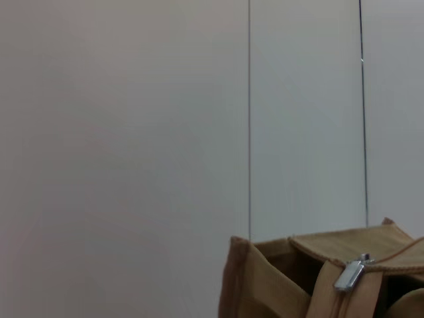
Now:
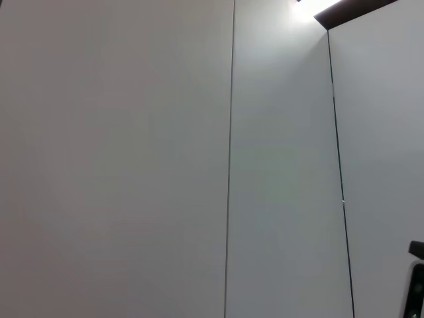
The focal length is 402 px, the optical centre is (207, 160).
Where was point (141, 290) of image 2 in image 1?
[178, 164]
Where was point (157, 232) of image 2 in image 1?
[186, 114]
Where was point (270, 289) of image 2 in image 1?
[289, 159]
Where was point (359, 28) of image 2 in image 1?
out of view
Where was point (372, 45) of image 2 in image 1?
out of view
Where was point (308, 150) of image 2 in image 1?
[327, 23]
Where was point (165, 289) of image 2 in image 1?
[198, 163]
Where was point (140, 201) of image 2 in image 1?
[169, 87]
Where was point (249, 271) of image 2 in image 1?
[270, 145]
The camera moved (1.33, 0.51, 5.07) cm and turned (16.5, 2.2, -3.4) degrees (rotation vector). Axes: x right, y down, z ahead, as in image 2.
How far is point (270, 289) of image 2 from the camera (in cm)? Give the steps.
Match in image 1: (289, 159)
Lens distortion: small
Without the rotation = (289, 159) rotated by (-16.5, -2.2, 3.4) degrees = (273, 282)
Parallax in y = 282 - 289 = -7 px, too small to triangulate
Depth by eye ≈ 71.5 cm
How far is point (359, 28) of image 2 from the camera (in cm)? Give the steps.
Match in image 1: out of view, so can't triangulate
Depth by eye ≈ 109.4 cm
